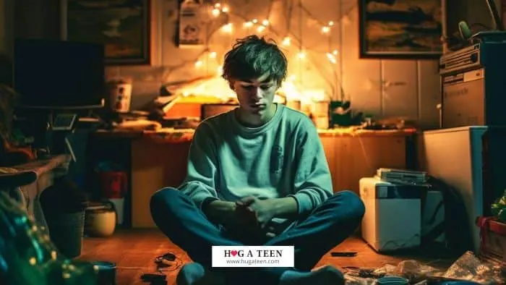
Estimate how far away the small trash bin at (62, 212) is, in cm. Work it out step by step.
Opposite edges: (56, 178), (79, 256)
True size ≈ 37.2 cm
Apparent size = √((79 - 56)² + (256 - 178)²) = 81 px
Focal length ≈ 570 px
Distance from the camera = focal length × true size / apparent size = 570 × 37.2 / 81 = 261.8 cm
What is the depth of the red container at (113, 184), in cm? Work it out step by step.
Opposite edges: (100, 184), (127, 184)
True size ≈ 17.1 cm
Apparent size = 127 - 100 = 27 px
Distance from the camera = focal length × true size / apparent size = 570 × 17.1 / 27 = 361.0 cm
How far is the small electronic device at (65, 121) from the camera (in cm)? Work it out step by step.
Opposite edges: (52, 121), (76, 121)
True size ≈ 12.9 cm
Apparent size = 76 - 52 = 24 px
Distance from the camera = focal length × true size / apparent size = 570 × 12.9 / 24 = 306.4 cm
